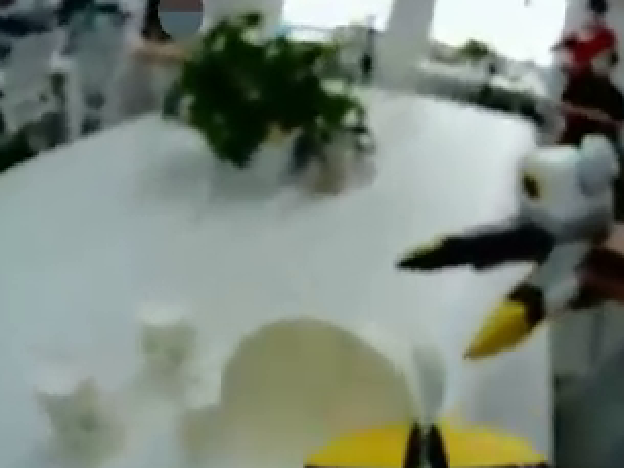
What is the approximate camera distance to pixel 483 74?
315.5 cm

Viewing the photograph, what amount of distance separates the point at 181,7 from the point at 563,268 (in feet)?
5.46

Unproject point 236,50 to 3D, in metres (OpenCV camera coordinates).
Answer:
(-0.151, -0.331, 0.743)

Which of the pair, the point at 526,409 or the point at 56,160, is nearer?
the point at 526,409

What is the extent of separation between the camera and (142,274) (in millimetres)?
578

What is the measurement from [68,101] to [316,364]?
2939 mm

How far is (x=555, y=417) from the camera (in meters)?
0.39

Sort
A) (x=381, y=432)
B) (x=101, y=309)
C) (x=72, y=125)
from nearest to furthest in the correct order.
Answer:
(x=381, y=432), (x=101, y=309), (x=72, y=125)

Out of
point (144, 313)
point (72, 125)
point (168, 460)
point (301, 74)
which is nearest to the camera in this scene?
point (168, 460)

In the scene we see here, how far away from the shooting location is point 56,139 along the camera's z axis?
2416 mm

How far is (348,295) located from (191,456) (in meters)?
0.30

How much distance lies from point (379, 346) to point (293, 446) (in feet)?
0.14

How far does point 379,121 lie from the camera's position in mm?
1403

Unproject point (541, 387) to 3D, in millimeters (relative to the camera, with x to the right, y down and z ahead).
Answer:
(250, 176, 419)

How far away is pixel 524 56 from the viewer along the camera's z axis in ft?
14.58

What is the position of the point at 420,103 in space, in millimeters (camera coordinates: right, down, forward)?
(446, -561, 1758)

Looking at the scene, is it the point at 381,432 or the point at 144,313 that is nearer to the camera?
the point at 381,432

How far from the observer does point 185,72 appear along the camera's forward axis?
2.471ft

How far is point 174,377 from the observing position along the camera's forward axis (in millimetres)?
406

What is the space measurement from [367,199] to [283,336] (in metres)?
0.72

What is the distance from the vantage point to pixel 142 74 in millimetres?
1463

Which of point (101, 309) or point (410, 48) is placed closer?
point (101, 309)

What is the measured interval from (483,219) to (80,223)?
74.7 centimetres
